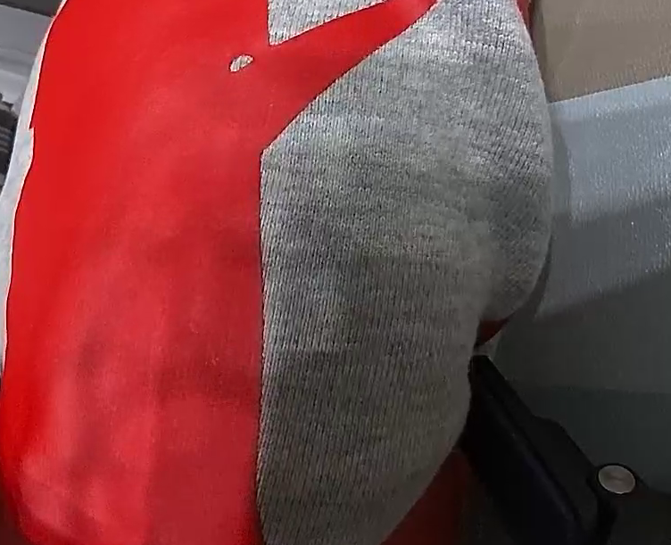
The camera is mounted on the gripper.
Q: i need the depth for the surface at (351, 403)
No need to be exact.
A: Approximately 7 cm.
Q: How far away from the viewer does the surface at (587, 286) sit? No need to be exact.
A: About 10 cm.
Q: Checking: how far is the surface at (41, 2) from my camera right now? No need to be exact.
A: The depth is 233 cm.
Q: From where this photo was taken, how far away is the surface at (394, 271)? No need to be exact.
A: Roughly 7 cm from the viewpoint.
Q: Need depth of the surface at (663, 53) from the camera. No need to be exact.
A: Its depth is about 8 cm.
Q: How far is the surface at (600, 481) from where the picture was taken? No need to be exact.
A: 8 cm.
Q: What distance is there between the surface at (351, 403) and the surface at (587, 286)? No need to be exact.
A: Around 6 cm.
